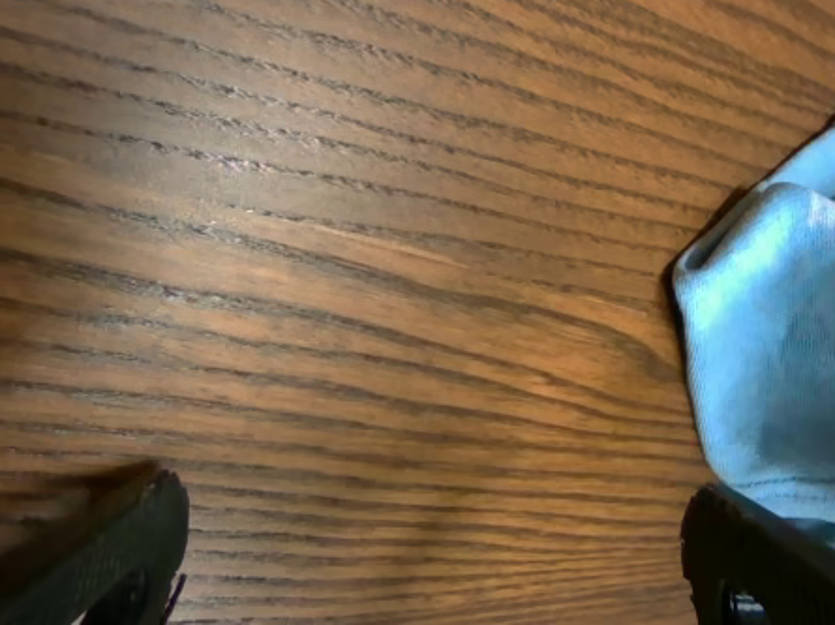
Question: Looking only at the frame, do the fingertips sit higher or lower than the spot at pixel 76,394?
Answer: lower

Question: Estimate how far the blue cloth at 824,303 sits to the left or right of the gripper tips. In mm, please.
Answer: right 103 millimeters

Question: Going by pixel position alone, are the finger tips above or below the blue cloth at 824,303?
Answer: below

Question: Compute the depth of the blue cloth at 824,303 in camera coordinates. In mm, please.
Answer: 160 millimeters

